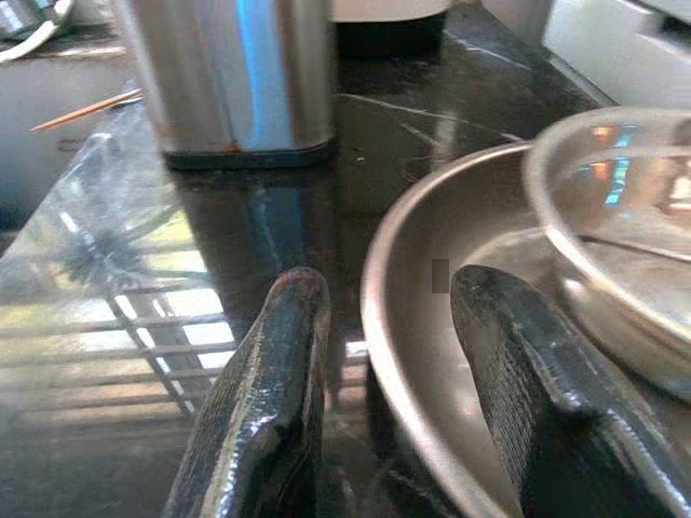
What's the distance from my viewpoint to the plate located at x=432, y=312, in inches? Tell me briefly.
The camera sees the plate located at x=432, y=312 at a depth of 6.1 inches.

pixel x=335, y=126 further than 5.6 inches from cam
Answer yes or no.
yes

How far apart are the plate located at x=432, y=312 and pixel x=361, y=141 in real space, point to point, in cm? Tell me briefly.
The Euclidean distance from the plate located at x=432, y=312 to pixel x=361, y=141 measures 16.0 centimeters.

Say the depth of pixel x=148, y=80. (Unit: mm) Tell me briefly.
Relative to the camera, pixel x=148, y=80 sits at a depth of 228 millimeters.

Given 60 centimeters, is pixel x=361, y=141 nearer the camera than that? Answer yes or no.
yes

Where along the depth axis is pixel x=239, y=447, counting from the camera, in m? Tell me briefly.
The z-distance from the camera to pixel x=239, y=447 is 0.054 meters.

